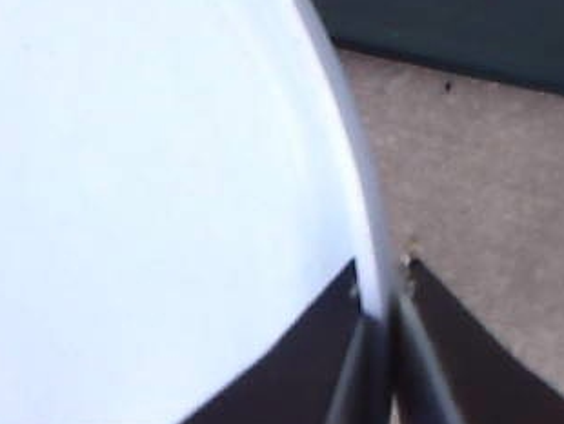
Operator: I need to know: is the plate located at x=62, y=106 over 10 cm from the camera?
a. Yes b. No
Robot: a
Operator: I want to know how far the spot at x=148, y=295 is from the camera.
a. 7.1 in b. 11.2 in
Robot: a
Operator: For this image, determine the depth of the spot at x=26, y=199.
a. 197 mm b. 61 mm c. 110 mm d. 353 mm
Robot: a
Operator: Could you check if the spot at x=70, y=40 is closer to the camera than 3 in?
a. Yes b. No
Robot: b
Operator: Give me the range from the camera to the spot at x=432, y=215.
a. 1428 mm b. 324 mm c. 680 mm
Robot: b
